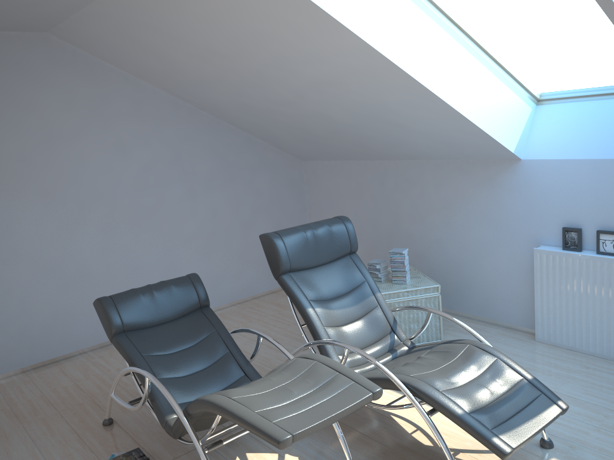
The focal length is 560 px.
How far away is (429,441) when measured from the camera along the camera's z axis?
342 centimetres

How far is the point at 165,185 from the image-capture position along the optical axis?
5.75 meters

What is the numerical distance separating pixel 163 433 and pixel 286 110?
9.50ft

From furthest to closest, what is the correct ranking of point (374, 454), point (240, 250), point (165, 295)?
point (240, 250)
point (165, 295)
point (374, 454)

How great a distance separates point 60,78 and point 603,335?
16.4ft

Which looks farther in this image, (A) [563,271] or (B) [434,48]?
(A) [563,271]

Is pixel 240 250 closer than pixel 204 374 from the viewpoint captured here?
No

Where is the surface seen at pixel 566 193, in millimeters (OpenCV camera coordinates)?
(2023, -287, 4366)

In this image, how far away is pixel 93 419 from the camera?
4.09 meters

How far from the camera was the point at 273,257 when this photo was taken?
3.77 m

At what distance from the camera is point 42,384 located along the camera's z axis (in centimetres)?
477

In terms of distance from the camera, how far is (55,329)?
5.21 meters

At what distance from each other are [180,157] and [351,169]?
6.05ft

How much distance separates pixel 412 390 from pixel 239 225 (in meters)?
3.72

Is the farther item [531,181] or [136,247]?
[136,247]

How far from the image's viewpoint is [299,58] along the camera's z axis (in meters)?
3.92

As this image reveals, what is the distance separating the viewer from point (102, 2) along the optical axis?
396 centimetres

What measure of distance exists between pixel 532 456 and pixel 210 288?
152 inches

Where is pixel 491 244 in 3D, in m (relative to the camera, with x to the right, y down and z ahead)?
(1.64, 0.13, 4.99)

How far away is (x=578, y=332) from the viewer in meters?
4.38

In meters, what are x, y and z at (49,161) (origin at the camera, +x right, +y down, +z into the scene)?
(-2.30, -0.61, 5.04)

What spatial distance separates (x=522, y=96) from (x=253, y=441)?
3.33m

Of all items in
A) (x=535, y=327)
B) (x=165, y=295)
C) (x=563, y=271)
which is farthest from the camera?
(x=535, y=327)
